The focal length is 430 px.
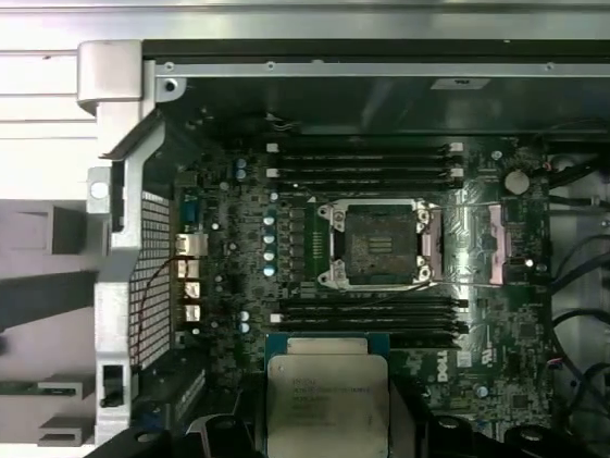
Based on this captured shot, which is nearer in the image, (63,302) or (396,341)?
(63,302)

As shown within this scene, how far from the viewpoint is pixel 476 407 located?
35.5 cm

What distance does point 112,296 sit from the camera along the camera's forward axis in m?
0.21

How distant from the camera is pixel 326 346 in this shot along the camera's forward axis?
6.12 inches

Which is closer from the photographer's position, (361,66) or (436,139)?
(361,66)

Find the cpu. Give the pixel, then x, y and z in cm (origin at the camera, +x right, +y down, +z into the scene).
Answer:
[327,399], at (0.8, 6.0, 15.2)

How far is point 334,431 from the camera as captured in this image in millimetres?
152

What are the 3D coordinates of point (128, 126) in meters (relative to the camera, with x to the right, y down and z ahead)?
(-0.087, -0.051, 0.212)

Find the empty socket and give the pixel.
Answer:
[376, 245]

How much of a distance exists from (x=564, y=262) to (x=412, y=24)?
0.25m

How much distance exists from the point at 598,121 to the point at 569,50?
0.450 ft

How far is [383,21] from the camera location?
390mm

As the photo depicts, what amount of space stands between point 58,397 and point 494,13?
0.51 meters

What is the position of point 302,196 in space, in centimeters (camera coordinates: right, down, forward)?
(-0.2, -2.7, 36.0)

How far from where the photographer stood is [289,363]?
0.502 feet

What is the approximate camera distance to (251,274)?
358 millimetres

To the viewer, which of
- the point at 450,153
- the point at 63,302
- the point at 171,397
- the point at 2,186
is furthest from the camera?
the point at 2,186

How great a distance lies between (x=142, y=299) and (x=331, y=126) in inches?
7.40

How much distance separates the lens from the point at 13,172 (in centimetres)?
37.6
